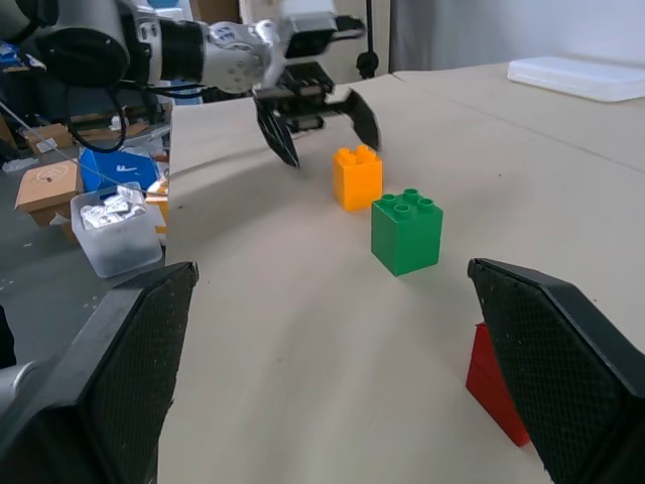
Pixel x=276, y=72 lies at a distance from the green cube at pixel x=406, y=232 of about 22.4 cm.
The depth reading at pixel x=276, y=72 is 36.8 cm.
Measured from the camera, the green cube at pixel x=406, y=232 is 22.8 cm away.
